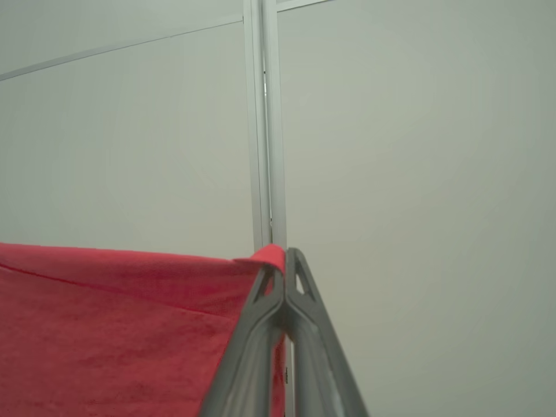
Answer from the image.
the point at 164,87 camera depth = 71cm
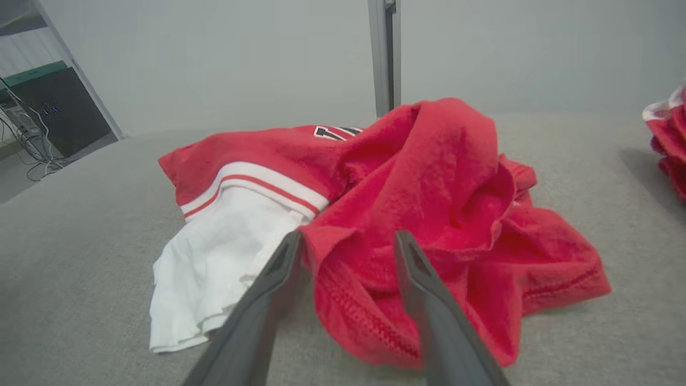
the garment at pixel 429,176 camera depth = 14cm
